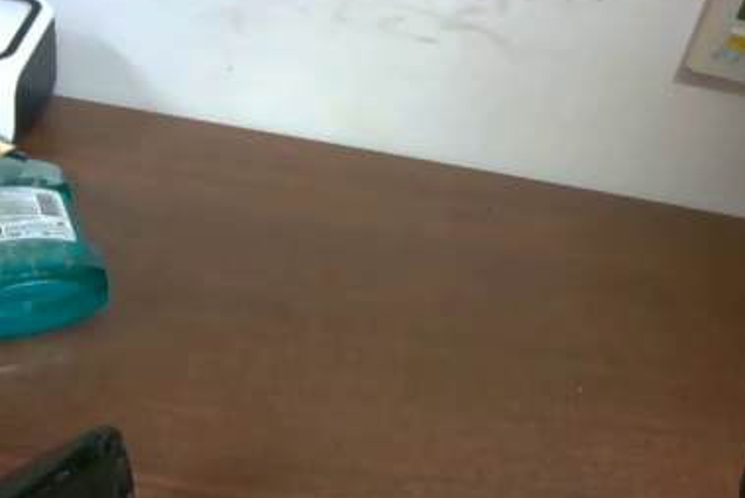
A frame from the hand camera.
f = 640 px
The teal bottle, left or right of the fingertips, and how much?
20.4 centimetres left
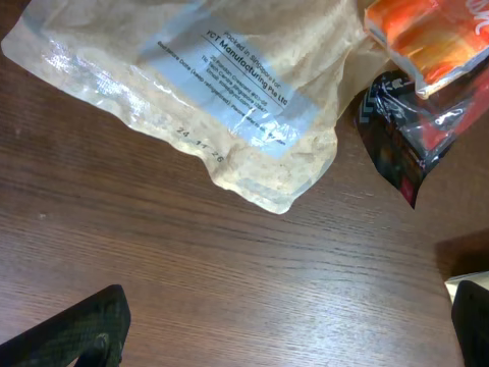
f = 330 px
The snack packet at 216,72, left or right of the fingertips, and how much?
3.1 centimetres left
